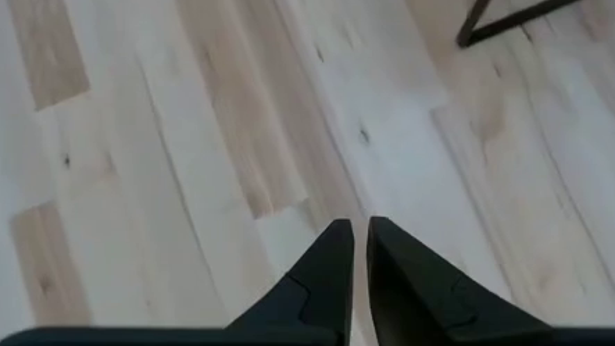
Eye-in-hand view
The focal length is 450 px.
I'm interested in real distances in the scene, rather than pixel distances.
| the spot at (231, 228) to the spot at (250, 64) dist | 13.1 cm |
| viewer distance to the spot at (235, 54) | 36.4 cm |
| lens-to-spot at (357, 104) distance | 35.3 cm |
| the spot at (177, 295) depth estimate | 33.6 cm |
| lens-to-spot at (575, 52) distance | 35.2 cm |
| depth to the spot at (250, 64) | 36.2 cm |
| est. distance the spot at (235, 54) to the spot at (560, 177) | 27.0 cm |
